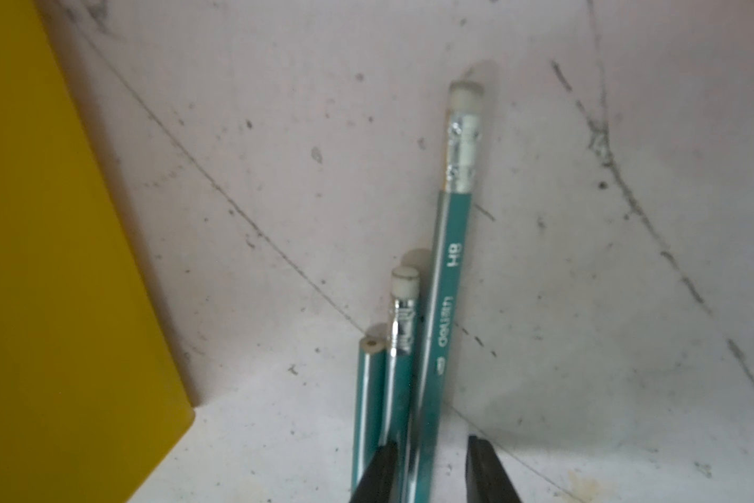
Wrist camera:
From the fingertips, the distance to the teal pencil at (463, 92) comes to 8.5 centimetres.
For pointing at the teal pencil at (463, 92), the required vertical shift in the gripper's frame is up.
